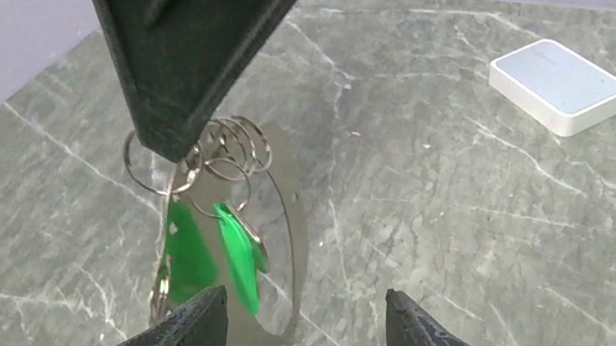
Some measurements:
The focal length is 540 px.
the green tag located at 196,273 distance from fingertips - 4 centimetres
gripper advance to level with the small white container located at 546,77 - 33 centimetres
the small white container left-right relation to gripper - right
